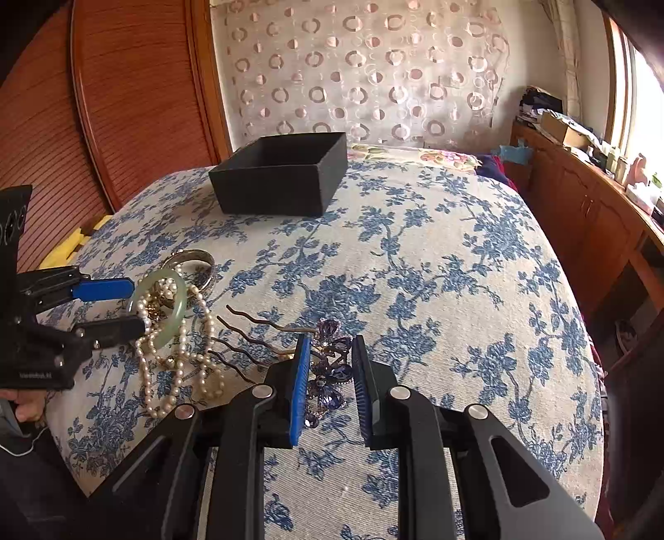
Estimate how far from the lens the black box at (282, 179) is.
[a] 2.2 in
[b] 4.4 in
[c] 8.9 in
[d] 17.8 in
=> c
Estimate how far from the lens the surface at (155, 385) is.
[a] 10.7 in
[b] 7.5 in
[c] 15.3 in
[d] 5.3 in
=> d
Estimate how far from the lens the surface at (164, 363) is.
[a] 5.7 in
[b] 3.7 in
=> a
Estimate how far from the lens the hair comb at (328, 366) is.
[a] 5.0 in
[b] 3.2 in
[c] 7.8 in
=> a
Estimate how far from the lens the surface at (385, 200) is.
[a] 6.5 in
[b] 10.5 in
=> b
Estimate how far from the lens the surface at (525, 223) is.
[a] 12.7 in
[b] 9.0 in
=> b
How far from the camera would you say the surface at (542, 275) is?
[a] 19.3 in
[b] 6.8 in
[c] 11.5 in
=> b
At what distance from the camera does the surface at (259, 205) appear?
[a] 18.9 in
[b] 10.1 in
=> b
